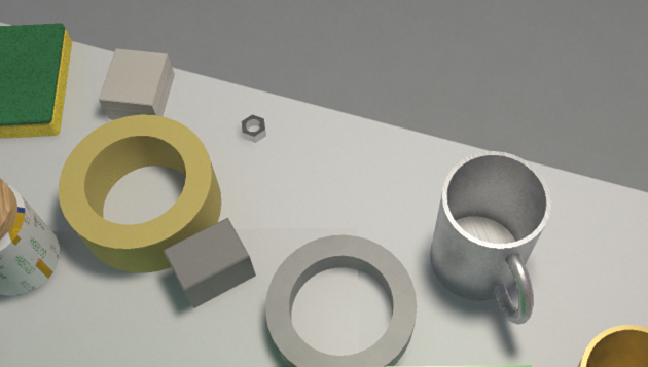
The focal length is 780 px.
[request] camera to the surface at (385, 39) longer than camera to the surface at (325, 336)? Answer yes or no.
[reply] Yes
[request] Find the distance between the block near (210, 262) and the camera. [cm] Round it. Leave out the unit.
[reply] 56
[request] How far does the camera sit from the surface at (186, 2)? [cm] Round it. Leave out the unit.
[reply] 173
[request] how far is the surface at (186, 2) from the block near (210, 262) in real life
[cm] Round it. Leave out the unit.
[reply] 127
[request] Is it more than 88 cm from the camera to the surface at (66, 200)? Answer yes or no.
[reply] No
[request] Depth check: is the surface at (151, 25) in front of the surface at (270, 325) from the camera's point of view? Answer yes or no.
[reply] No
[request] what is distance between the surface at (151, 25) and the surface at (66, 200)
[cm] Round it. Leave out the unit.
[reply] 119
